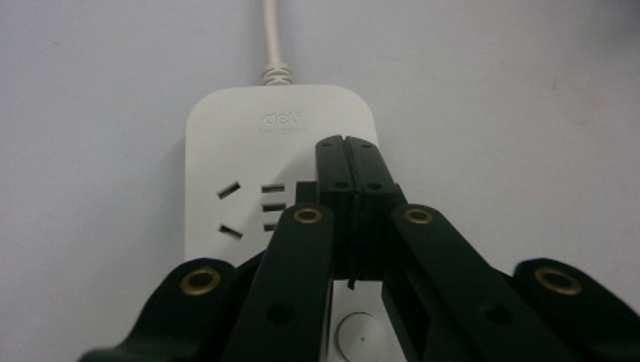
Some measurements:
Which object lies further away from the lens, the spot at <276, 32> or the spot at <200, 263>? The spot at <276, 32> lies farther out.
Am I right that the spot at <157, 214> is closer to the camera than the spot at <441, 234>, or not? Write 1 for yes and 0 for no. 0
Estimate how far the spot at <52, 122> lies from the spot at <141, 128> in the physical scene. Looks like 3.7 cm.
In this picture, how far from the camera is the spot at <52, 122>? Somewhere near 14.2 cm.
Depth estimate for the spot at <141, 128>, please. It's roughly 14.5 cm from the lens.
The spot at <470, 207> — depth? About 15.0 cm.
